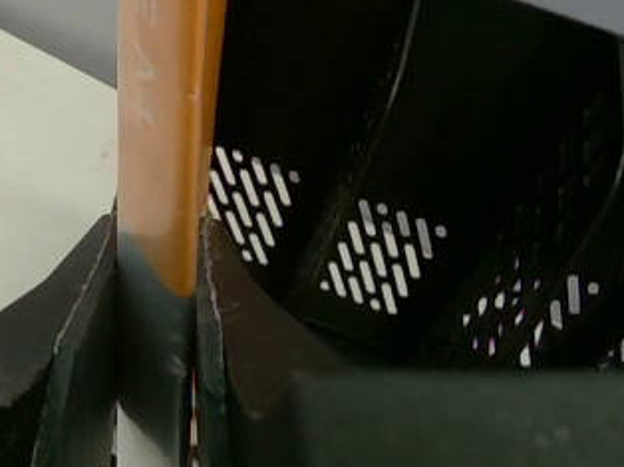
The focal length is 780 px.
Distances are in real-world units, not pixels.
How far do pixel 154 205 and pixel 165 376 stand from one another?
27 mm

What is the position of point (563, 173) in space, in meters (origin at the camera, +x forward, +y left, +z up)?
(0.348, -0.105, 0.026)

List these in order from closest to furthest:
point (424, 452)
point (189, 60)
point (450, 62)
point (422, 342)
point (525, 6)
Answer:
1. point (424, 452)
2. point (189, 60)
3. point (525, 6)
4. point (450, 62)
5. point (422, 342)

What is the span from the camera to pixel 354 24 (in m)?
0.33

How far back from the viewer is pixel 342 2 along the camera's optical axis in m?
0.32

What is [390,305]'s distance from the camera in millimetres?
469

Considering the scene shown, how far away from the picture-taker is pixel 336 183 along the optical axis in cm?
39.4

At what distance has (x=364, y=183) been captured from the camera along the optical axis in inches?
15.88

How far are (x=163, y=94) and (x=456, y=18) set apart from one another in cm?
24.1

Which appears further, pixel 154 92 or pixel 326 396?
pixel 154 92

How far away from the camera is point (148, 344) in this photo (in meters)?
0.12

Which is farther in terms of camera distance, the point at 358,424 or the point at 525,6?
the point at 525,6

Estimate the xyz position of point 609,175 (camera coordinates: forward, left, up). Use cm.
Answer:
(30.9, -11.0, 2.2)

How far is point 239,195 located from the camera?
0.43 m

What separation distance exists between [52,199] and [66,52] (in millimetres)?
170

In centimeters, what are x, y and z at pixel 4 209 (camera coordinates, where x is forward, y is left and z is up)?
(51.6, 21.2, 1.5)

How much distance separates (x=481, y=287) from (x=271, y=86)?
0.15 m

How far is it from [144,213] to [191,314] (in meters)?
0.02

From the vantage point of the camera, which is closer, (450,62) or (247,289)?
(247,289)

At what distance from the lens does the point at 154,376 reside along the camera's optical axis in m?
0.12

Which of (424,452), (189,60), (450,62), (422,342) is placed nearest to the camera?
(424,452)

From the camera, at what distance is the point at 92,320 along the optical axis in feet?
0.31
